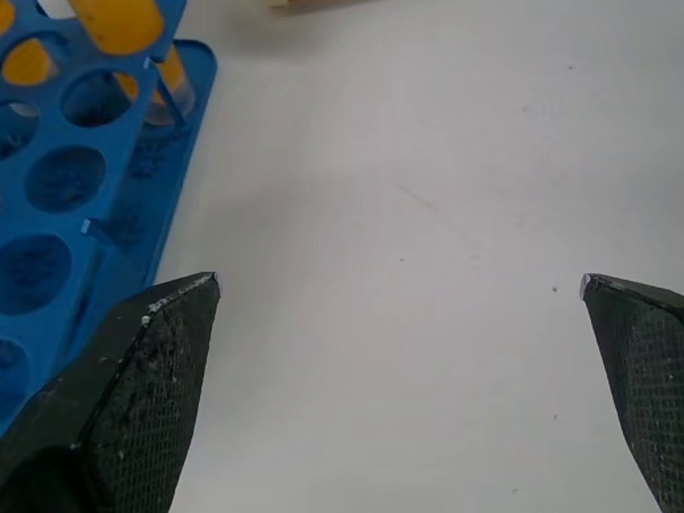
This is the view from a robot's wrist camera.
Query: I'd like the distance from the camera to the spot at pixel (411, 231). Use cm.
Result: 21.1 centimeters
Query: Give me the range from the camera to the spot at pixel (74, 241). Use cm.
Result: 16.8 centimeters
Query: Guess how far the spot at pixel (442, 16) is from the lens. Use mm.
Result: 261 millimeters
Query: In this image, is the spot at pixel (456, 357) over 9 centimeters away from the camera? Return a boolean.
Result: true
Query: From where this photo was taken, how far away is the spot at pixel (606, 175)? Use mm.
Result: 215 millimeters
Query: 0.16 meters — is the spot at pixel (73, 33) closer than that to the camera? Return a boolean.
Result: false
